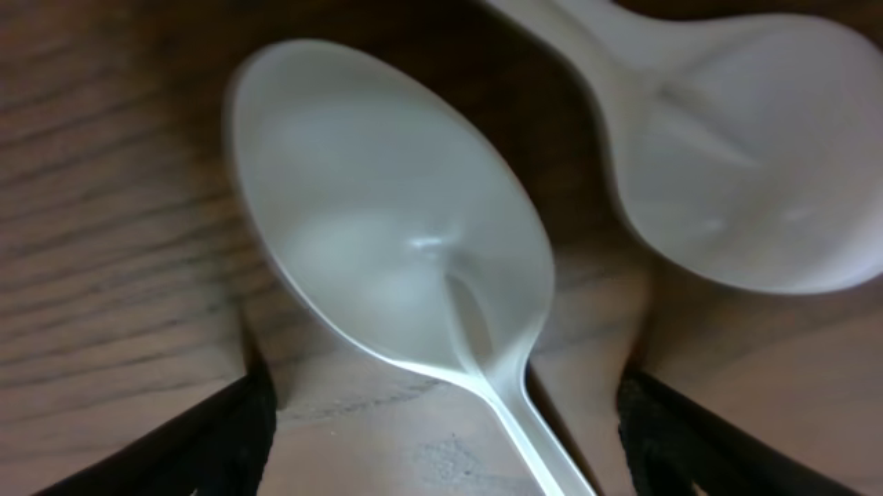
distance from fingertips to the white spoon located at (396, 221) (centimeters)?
4.4 cm
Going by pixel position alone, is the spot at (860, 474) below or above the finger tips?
below
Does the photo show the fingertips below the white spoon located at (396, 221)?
yes
